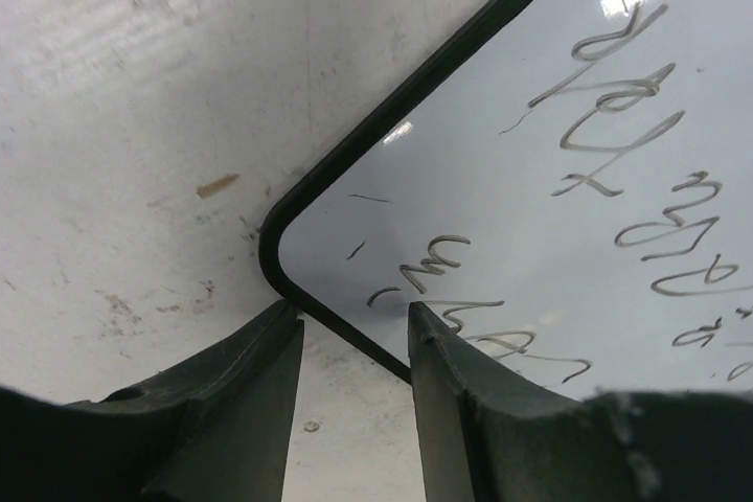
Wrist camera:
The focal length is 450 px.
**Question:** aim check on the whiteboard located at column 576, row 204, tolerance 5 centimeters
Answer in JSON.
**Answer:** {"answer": false}

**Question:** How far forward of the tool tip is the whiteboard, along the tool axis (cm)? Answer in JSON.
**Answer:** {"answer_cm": 2.8}

